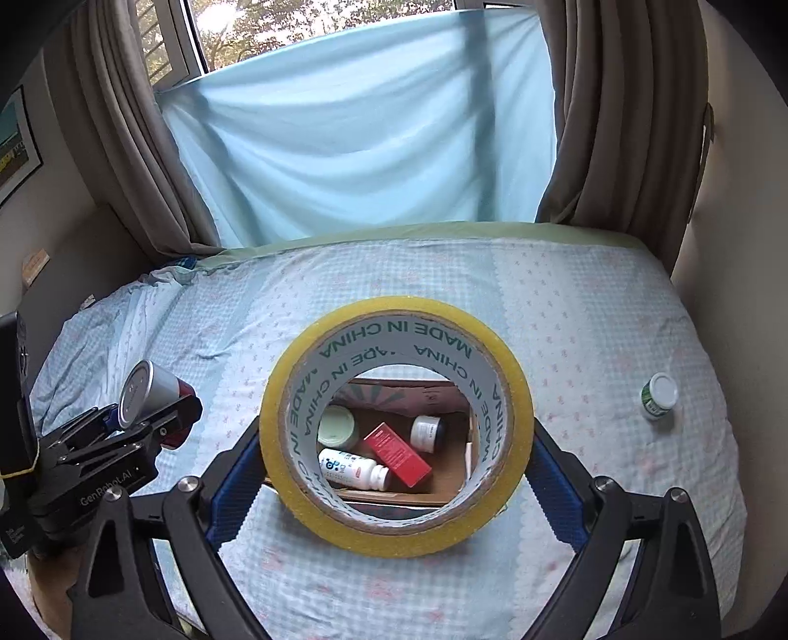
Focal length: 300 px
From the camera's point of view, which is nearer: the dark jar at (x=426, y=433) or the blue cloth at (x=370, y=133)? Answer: the dark jar
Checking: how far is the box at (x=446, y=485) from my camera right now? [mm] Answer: 395 mm
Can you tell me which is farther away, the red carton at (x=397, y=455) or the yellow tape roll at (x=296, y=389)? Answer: the red carton
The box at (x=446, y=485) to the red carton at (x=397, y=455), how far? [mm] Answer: 86 mm
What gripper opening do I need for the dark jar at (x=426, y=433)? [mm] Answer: 48 mm
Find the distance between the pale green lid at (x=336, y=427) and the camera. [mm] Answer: 439 mm
